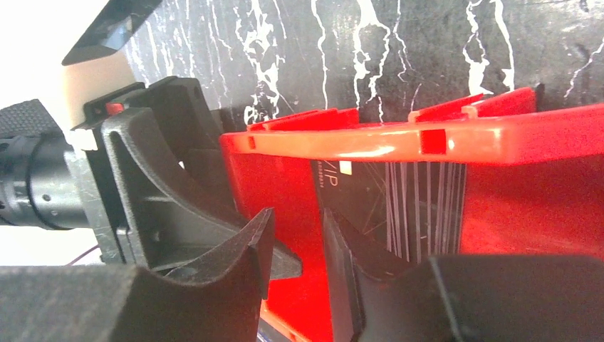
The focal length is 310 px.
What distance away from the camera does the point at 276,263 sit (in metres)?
0.17

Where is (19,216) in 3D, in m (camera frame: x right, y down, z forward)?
(-0.145, 0.022, 0.156)

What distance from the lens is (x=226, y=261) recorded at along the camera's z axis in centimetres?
8.2

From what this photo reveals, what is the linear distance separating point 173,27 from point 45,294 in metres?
0.39

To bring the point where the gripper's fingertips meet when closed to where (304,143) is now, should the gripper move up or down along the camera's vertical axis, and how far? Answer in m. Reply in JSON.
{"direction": "up", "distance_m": 0.031}

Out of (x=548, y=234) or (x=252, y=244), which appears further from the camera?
(x=548, y=234)

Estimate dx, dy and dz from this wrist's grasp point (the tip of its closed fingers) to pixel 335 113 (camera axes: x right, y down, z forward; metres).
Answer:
(0.020, -0.052, 0.021)

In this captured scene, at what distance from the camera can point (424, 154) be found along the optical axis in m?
0.08

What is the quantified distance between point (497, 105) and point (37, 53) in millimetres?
171

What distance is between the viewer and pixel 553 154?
0.223 ft

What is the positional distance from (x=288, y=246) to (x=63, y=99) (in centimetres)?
13.3

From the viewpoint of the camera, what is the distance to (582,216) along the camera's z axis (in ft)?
0.40

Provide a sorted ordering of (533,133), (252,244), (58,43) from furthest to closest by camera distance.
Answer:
(58,43), (252,244), (533,133)

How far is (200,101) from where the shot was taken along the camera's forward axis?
18.5 centimetres

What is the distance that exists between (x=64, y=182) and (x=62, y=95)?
0.05m

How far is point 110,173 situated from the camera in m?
0.14

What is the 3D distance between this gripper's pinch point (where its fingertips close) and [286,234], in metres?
0.05

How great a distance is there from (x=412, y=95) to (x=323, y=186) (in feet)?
0.30

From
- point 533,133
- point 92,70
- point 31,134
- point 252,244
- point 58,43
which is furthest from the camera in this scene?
point 31,134

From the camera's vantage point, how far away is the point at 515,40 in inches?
4.84

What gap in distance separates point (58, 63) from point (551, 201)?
8.21 inches

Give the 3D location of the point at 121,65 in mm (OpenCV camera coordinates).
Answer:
(-94, -56, 159)

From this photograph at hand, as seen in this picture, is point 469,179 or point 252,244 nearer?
point 252,244

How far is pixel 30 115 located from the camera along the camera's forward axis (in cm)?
16.3

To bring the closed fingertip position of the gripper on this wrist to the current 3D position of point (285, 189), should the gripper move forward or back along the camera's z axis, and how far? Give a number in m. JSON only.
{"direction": "forward", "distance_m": 0.042}

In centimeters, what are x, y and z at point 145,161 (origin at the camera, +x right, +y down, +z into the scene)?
(-6.4, -0.5, 12.6)

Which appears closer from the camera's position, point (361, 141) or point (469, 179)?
point (361, 141)
